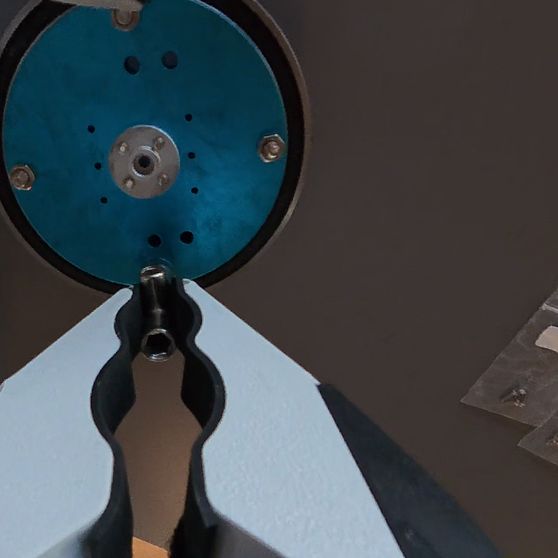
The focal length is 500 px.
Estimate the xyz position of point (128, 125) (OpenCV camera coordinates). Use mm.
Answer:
(-43, -41, 138)

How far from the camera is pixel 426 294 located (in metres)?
0.214

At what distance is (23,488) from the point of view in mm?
66

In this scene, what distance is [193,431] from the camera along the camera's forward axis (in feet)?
0.740

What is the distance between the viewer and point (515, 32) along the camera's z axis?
0.177 metres

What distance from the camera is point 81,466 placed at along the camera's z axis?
7.1 centimetres

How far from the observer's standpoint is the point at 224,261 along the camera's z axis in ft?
0.529

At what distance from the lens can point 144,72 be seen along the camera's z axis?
0.134m

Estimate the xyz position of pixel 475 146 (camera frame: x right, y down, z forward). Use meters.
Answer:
(0.059, -0.041, 0.190)

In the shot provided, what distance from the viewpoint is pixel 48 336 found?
0.190 metres

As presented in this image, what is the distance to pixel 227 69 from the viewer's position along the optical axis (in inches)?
5.44
